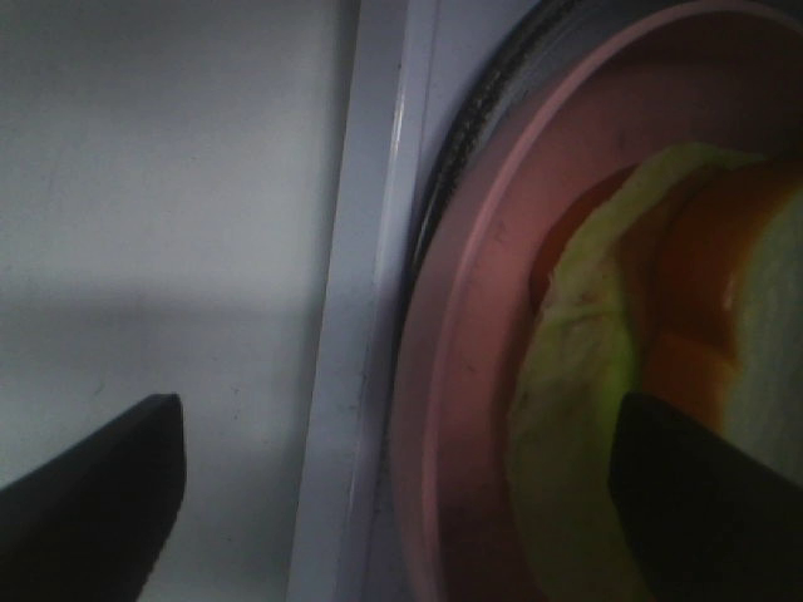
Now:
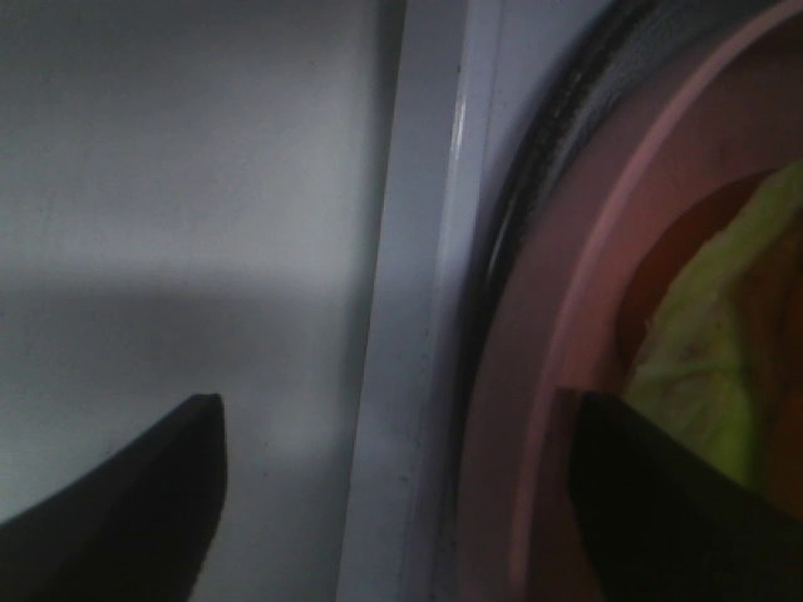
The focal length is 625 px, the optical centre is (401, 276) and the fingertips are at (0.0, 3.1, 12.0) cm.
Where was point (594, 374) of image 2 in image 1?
[509, 321]
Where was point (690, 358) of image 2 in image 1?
[583, 303]
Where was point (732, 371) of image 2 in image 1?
[615, 315]
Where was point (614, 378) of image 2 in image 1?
[526, 323]
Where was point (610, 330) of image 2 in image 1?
[524, 284]
